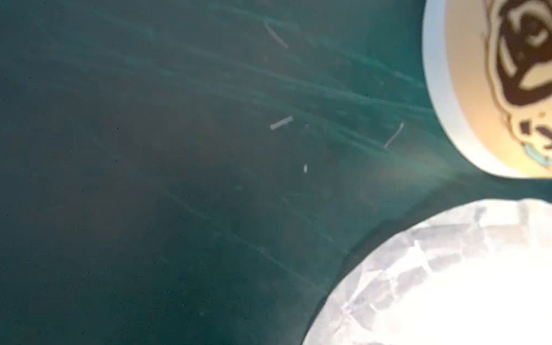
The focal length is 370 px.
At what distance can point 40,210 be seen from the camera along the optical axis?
0.076 metres

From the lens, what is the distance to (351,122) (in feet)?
0.283

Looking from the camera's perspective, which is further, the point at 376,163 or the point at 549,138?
the point at 376,163

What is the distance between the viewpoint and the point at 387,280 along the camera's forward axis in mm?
84

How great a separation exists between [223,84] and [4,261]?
51 mm

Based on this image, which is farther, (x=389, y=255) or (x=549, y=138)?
(x=389, y=255)

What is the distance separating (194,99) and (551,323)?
0.105 m

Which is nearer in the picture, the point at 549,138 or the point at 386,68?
the point at 549,138

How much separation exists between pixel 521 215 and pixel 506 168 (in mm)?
17

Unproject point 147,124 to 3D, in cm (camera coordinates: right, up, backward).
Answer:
(-2.4, 0.8, -8.0)

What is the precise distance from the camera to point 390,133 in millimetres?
88

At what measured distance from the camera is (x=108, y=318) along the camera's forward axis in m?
0.077

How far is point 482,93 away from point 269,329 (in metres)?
0.065

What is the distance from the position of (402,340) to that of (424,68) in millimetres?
62

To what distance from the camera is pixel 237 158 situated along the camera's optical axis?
0.269 feet

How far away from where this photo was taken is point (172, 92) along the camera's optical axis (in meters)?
0.081

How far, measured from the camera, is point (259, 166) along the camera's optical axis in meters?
0.083

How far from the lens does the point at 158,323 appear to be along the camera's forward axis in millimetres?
78

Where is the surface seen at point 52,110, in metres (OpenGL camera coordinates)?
(-0.039, 0.009, -0.077)

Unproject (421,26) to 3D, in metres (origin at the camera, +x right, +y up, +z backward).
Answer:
(0.035, 0.031, -0.090)
